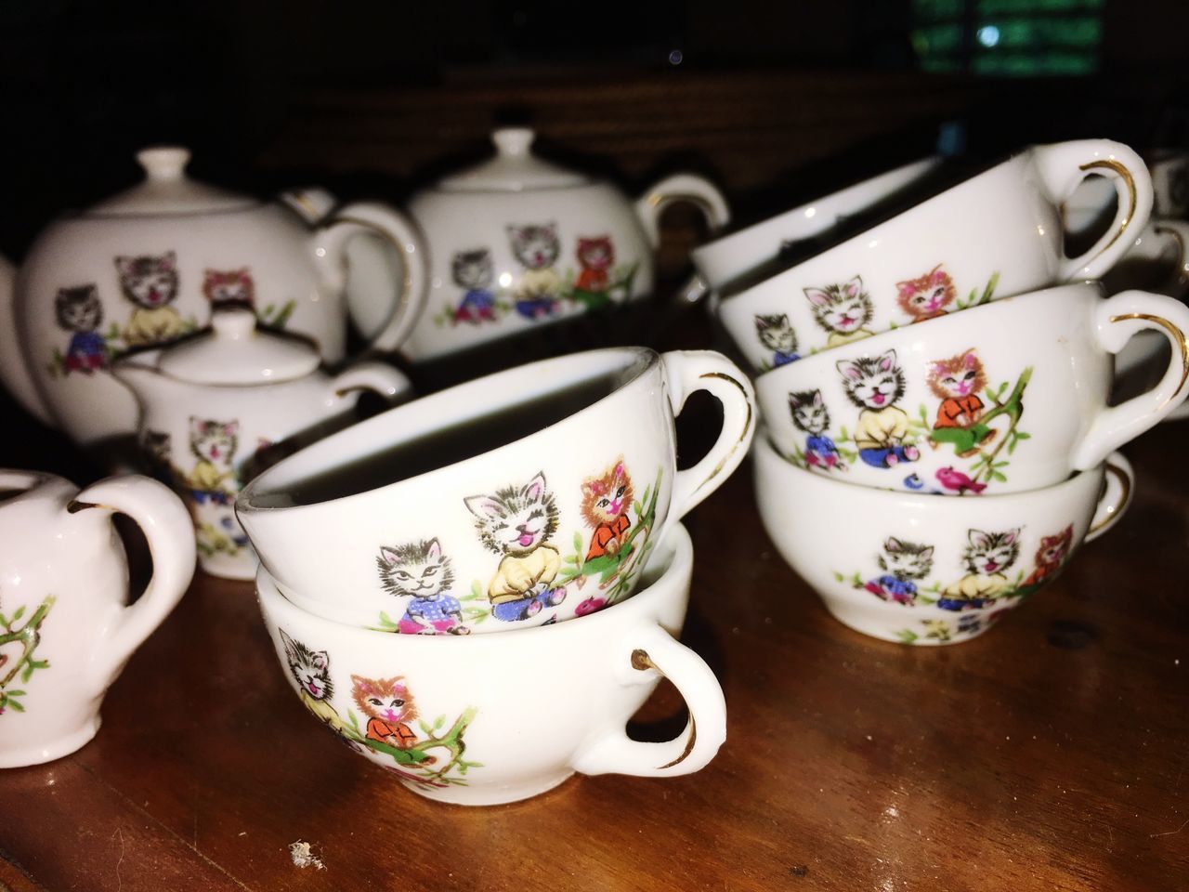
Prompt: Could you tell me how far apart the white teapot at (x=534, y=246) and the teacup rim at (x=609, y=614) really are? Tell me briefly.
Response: About 0.128 m apart.

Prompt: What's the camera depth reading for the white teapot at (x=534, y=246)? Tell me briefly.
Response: Estimated at 0.329 m.

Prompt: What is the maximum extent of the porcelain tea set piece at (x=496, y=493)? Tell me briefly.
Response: around 0.071 m

